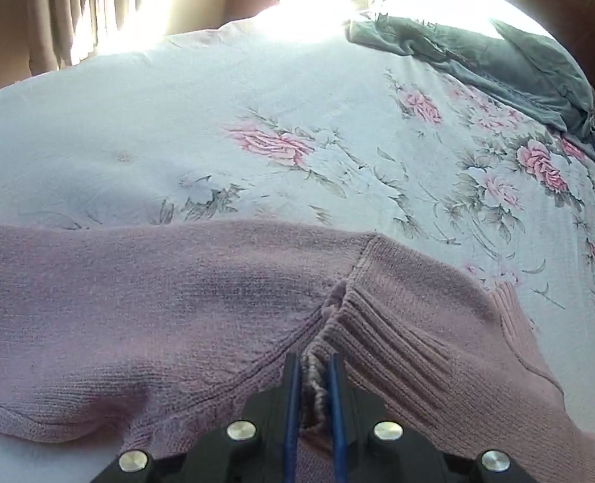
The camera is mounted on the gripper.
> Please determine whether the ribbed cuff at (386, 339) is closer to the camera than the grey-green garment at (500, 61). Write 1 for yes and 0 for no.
1
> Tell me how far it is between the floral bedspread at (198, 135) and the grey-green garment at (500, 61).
Roughly 0.831 m in a straight line.
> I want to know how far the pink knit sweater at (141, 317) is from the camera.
Roughly 0.161 m.
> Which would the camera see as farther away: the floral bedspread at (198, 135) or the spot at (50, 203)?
I'd go with the floral bedspread at (198, 135).
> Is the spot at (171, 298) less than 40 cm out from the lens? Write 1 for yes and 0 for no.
1
